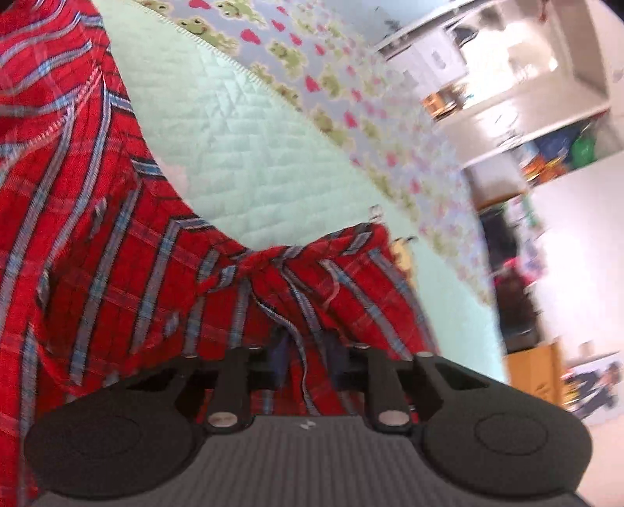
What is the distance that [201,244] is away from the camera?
14.1cm

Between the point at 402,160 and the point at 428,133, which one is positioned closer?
the point at 402,160

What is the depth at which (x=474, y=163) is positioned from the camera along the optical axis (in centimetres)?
204.8

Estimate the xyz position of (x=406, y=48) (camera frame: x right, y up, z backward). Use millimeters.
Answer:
(611, 1341, -1378)

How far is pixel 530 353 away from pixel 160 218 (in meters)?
1.491

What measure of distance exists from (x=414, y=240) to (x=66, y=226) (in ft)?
1.254

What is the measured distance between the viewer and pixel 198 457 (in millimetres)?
44

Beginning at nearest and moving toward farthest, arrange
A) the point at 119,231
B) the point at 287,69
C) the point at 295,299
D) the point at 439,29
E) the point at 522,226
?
the point at 119,231
the point at 295,299
the point at 287,69
the point at 439,29
the point at 522,226

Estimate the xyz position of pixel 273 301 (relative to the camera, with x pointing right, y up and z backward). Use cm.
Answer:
(-1.9, -2.0, -15.7)

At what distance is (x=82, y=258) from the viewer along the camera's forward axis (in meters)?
0.091

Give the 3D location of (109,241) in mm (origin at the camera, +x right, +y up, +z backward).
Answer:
(-84, 10, -103)

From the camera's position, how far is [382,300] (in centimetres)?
16.3

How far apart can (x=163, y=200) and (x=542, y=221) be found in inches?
94.45

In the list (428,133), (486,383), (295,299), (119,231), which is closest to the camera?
(486,383)

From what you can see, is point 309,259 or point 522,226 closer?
point 309,259

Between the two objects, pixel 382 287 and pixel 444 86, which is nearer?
pixel 382 287

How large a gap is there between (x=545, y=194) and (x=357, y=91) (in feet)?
7.216

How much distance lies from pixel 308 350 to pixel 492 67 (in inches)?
102.46

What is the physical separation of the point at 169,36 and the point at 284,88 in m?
0.140

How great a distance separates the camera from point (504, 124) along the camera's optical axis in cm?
187.2

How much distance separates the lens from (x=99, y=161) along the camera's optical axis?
0.330 ft

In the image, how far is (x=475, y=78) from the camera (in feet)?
5.648

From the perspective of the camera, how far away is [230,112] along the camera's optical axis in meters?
0.200
